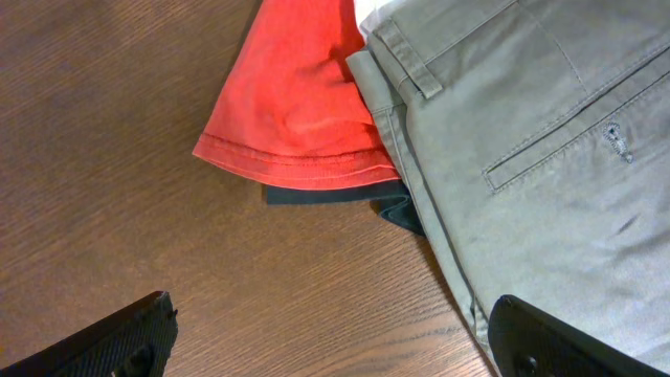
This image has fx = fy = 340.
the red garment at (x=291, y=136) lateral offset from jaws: 27 mm to the left.
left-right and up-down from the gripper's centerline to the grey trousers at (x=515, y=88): 100 mm to the right; 44 mm up.
